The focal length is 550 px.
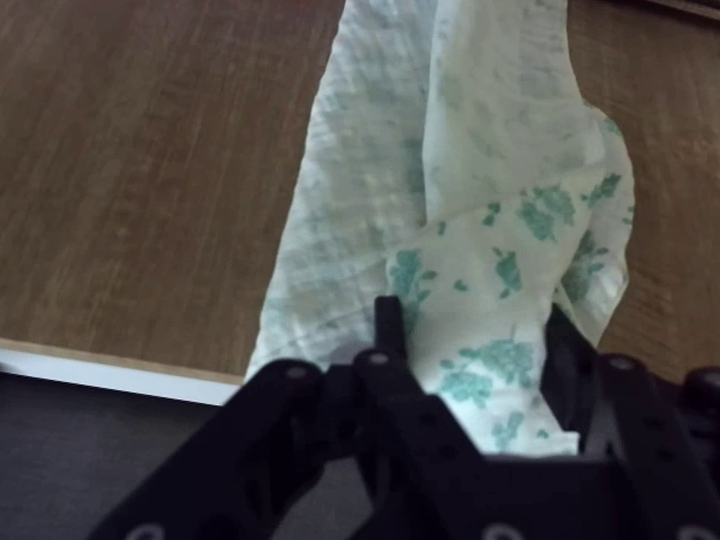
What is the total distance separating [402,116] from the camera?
0.194 meters

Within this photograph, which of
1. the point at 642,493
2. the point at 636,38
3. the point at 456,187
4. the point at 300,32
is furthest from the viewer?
the point at 636,38

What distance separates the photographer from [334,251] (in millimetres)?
172

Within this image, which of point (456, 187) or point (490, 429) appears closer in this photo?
point (490, 429)

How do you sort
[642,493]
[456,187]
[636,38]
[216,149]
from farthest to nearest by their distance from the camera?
[636,38]
[216,149]
[456,187]
[642,493]

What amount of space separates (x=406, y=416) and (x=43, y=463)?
56.1cm

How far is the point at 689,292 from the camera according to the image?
20.9 centimetres

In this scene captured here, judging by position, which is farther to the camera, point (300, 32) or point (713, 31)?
point (713, 31)

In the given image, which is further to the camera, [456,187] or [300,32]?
[300,32]

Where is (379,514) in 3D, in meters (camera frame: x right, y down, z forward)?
(0.003, 0.037, 0.084)

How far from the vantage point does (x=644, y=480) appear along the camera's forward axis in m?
0.080

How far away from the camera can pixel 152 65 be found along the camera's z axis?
21.0 centimetres

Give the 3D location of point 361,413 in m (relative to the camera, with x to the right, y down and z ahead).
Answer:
(0.000, 0.031, 0.117)

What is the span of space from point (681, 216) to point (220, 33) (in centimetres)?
20.2

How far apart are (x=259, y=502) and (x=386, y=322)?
63 millimetres

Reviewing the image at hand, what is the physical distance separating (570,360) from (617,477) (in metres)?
0.047

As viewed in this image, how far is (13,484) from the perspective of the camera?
20.57 inches

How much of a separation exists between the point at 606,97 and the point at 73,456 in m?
0.553

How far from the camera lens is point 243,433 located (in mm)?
98

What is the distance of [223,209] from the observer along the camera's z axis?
188mm

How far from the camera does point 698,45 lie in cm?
27.9

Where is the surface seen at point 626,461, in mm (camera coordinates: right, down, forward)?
(42, 30, 86)
